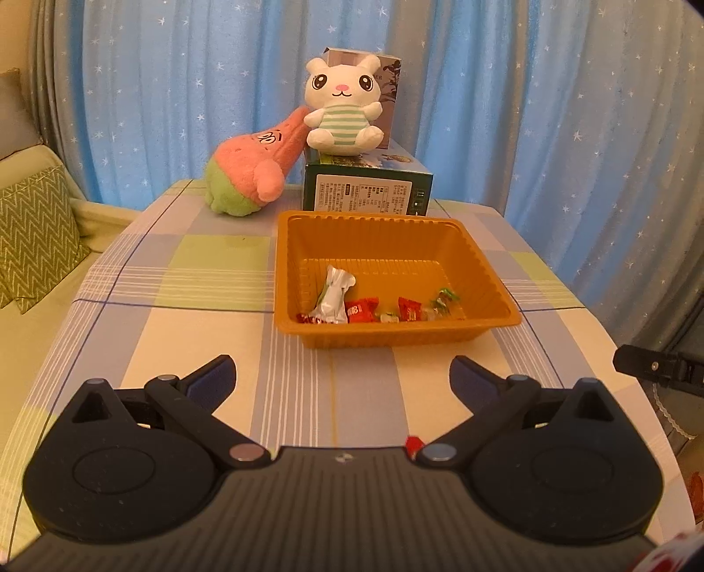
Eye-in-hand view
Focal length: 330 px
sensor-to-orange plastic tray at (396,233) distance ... 47.1 centimetres
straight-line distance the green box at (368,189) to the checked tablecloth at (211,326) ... 30.6 centimetres
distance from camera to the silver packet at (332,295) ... 38.6 centimetres
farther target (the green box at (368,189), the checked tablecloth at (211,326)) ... the green box
